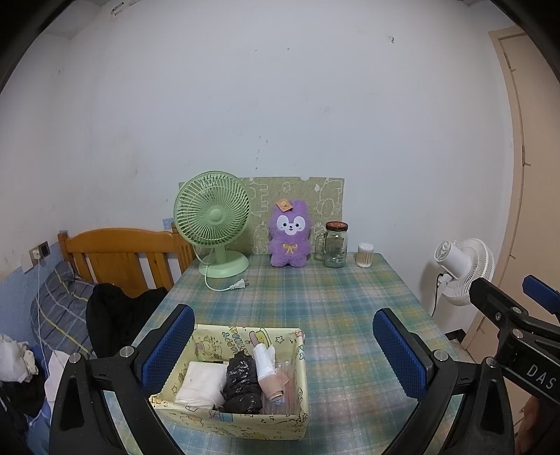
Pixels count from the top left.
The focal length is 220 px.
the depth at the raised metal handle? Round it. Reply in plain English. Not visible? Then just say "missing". missing
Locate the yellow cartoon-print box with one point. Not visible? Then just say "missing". (196, 415)
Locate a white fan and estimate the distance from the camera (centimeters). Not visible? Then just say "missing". (462, 266), 61 cm
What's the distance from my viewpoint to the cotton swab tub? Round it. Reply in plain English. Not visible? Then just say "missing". Roughly 67 cm.
